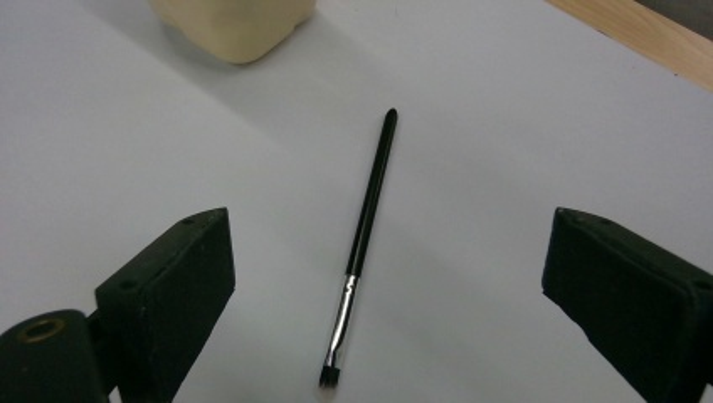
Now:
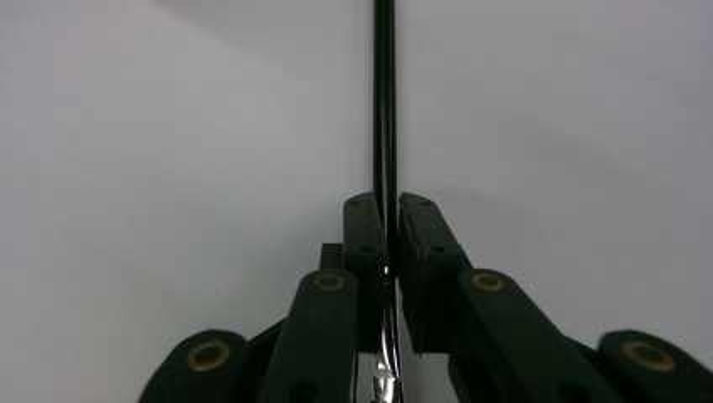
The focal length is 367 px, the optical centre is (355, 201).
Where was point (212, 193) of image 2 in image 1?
[238, 221]
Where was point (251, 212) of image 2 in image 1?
[262, 236]
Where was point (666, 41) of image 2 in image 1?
[524, 170]
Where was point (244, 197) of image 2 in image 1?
[259, 226]
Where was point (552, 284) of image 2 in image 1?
[445, 304]
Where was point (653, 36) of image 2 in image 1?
[517, 166]
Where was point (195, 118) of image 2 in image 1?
[235, 174]
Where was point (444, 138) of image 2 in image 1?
[389, 207]
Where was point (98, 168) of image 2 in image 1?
[165, 195]
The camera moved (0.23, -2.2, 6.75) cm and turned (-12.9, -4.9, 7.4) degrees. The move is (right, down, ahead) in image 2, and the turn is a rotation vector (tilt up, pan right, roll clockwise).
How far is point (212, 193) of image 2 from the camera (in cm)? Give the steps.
In image 1: (238, 221)
Lens distortion: small
With the camera's turn undone = (238, 221) rotated by (12.9, 4.9, -7.4) degrees = (269, 151)
Parallax in x = 269 - 212 = 57 px
Pixels from centre = 269 - 355 = -86 px
Depth = (focal length × move right - pixels from centre × move ahead) / parallax = (367 × 0.23 - (-86) × 6.75) / 57 = (84.41 - (-580.5)) / 57 = 664.91 / 57 = 11.7 cm
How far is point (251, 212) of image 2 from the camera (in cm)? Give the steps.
In image 1: (262, 236)
Lens distortion: small
With the camera's turn undone = (262, 236) rotated by (12.9, 4.9, -7.4) degrees = (295, 163)
Parallax in y = 163 - 212 = -49 px
Pixels from centre = 163 - 201 = -38 px
Depth = (focal length × move down - pixels from centre × move ahead) / parallax = (367 × (-2.2) - (-38) × 6.75) / (-49) = (-807.4 - (-256.5)) / (-49) = -550.9 / (-49) = 11.2 cm
